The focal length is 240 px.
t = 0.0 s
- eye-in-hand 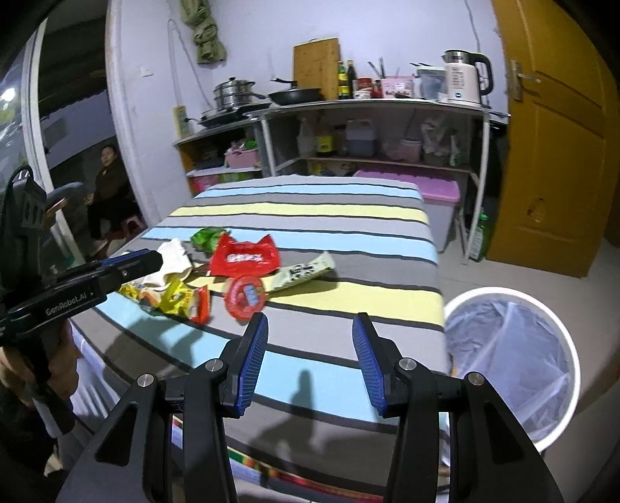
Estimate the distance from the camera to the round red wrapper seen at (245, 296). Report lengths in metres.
0.230m
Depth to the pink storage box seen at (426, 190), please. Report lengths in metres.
0.937m
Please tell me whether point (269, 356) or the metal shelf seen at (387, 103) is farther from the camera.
The metal shelf seen at (387, 103)
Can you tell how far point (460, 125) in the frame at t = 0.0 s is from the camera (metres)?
0.920m
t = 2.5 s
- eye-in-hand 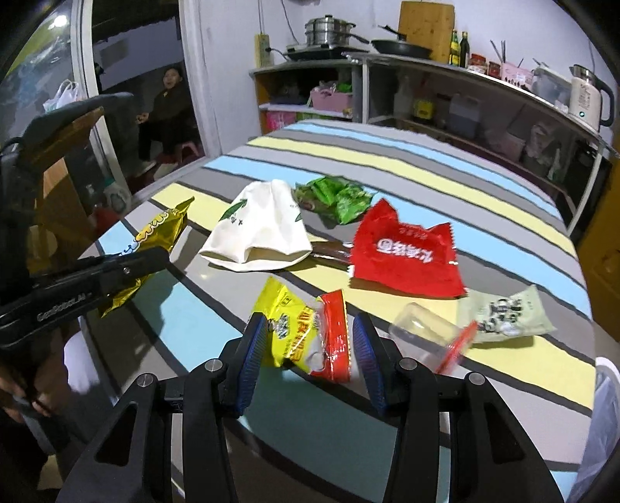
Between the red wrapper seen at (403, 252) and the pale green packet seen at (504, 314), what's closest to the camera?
The pale green packet
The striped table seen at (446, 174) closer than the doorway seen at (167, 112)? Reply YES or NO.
YES
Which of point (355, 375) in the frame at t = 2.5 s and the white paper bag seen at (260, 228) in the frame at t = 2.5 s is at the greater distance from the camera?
The white paper bag seen at (260, 228) in the frame at t = 2.5 s
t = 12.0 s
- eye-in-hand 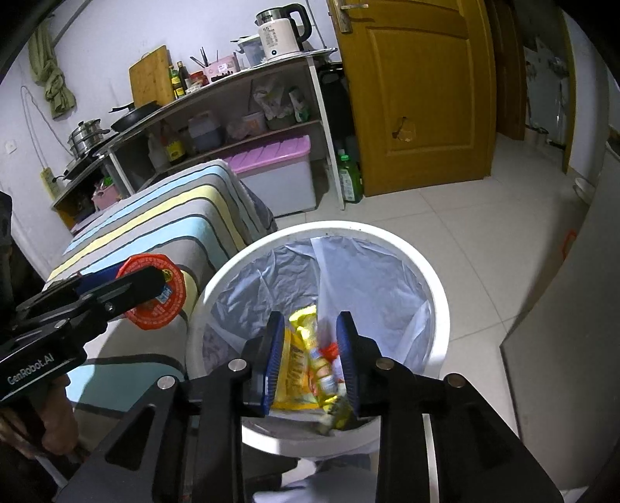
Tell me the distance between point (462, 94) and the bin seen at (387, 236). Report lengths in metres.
1.130m
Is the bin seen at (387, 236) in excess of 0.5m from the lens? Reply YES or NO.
NO
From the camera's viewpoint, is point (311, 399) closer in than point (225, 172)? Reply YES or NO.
YES
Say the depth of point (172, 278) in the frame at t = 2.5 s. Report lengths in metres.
0.181m
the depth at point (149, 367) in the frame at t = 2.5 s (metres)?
0.124m
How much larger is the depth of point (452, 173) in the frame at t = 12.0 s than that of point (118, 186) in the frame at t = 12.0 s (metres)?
0.185m
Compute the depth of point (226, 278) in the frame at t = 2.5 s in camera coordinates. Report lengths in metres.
0.178m
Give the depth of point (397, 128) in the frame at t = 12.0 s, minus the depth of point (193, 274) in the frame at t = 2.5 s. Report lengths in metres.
0.713m
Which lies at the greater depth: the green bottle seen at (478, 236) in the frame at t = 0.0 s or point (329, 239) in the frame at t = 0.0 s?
The green bottle seen at (478, 236) in the frame at t = 0.0 s
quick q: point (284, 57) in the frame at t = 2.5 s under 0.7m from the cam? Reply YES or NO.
NO
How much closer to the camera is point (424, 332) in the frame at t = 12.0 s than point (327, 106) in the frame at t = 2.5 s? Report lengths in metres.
0.762m
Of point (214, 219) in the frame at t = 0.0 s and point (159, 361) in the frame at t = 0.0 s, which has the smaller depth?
Point (159, 361) in the frame at t = 0.0 s
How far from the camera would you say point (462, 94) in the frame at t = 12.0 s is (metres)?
0.749m
